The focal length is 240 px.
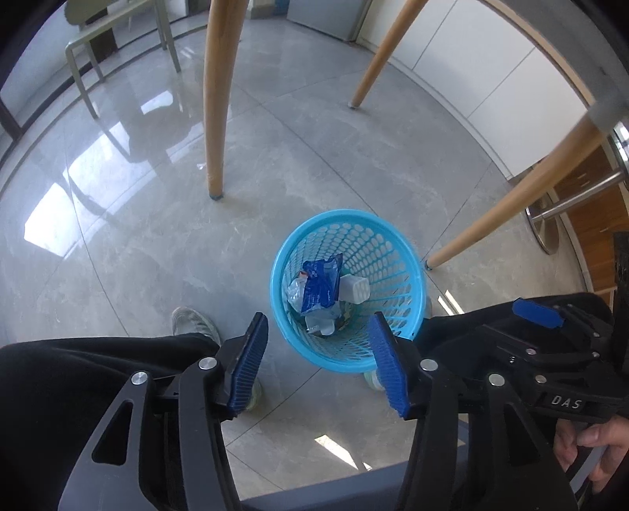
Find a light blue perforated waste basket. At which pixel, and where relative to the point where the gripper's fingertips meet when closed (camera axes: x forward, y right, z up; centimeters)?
(397, 252), offset (30.9, 14.9, 4.9)

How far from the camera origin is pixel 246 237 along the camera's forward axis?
61.6cm

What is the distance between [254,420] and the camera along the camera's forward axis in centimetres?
50.4

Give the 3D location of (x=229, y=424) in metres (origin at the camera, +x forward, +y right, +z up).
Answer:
(0.486, -0.228, -0.424)

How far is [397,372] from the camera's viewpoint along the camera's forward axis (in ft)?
0.262

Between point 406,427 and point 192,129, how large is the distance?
1.195 meters

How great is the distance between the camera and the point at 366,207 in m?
0.712

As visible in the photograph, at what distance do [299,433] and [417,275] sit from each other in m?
0.497

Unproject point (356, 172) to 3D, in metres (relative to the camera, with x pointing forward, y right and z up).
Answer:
(0.737, 0.122, 0.282)

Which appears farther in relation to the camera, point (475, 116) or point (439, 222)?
point (475, 116)

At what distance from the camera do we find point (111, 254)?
51.7 cm

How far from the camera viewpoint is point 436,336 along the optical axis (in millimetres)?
419

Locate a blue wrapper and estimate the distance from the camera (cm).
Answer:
[320,285], 49.3 cm

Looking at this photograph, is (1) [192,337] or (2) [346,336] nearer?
(1) [192,337]

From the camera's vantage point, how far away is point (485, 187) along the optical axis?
0.885 meters

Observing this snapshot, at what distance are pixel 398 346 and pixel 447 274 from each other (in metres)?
0.741

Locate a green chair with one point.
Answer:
(120, 17)

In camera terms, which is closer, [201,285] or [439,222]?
[201,285]

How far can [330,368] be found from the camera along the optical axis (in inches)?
13.29

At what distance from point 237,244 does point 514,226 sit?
3.958ft
